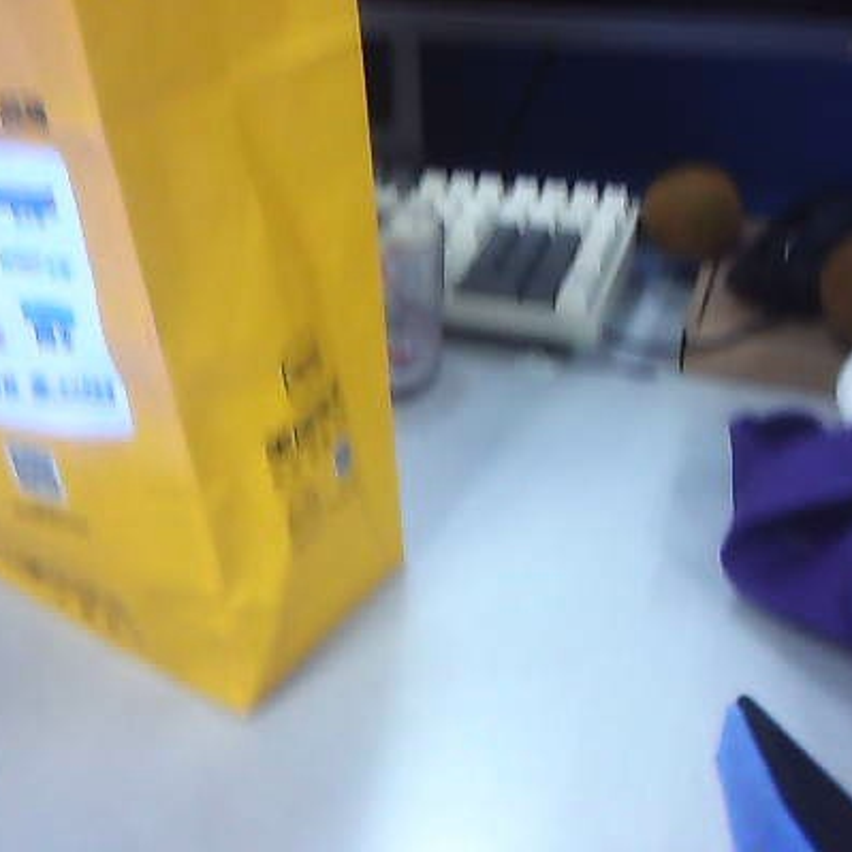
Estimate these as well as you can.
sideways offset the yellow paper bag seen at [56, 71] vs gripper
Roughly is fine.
Left by 8 cm.

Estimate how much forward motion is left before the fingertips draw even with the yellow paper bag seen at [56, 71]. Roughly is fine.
Approx. 16 cm.

